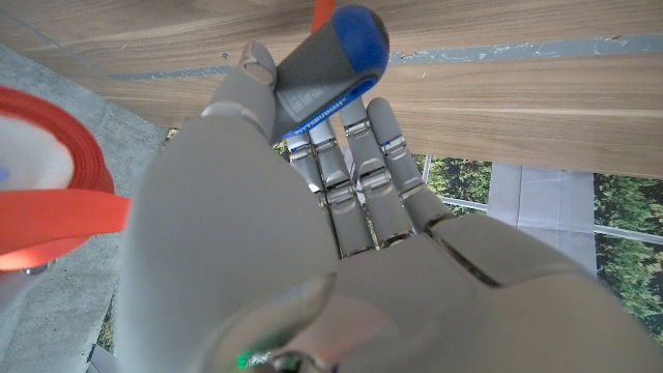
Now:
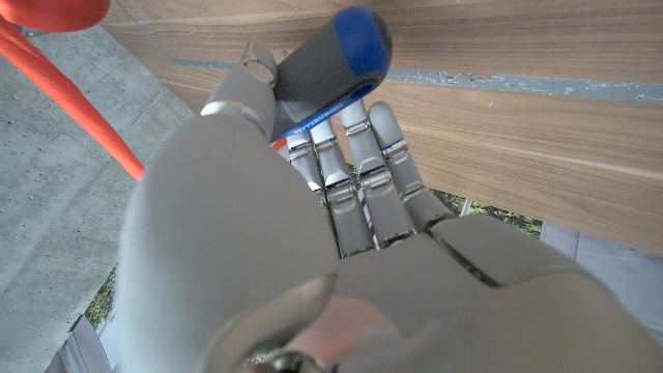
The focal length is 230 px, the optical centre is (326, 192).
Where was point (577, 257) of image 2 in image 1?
[521, 187]
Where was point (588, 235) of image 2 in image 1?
[529, 166]
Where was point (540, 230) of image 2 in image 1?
[490, 170]
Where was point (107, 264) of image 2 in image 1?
[105, 293]
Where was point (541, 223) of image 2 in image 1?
[491, 163]
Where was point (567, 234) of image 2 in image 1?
[512, 169]
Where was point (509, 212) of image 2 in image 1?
[463, 160]
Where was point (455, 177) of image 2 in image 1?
[412, 139]
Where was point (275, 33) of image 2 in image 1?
[209, 39]
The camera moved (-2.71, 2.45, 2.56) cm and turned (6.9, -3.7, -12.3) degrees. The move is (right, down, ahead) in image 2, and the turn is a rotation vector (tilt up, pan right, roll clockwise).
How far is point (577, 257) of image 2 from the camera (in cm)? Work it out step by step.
In image 1: (521, 187)
Lens distortion: small
Without the rotation = (521, 187) rotated by (-6.9, 3.7, 12.3) degrees = (545, 262)
Parallax in x = 545 - 577 = -32 px
Pixels from centre = 545 - 326 = 219 px
Depth = (focal length * move right - pixels from centre * move ahead) / parallax = (230 * (-2.71) - 219 * 2.56) / (-32) = (-623.3 - 560.64) / (-32) = -1183.94 / (-32) = 37.0 cm
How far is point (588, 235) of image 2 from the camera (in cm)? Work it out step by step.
In image 1: (529, 166)
Lens distortion: small
Without the rotation = (529, 166) rotated by (-6.9, 3.7, 12.3) degrees = (556, 241)
Parallax in x = 556 - 588 = -32 px
Pixels from centre = 556 - 326 = 230 px
Depth = (focal length * move right - pixels from centre * move ahead) / parallax = (230 * (-2.71) - 230 * 2.56) / (-32) = (-623.3 - 588.8) / (-32) = -1212.1 / (-32) = 37.9 cm
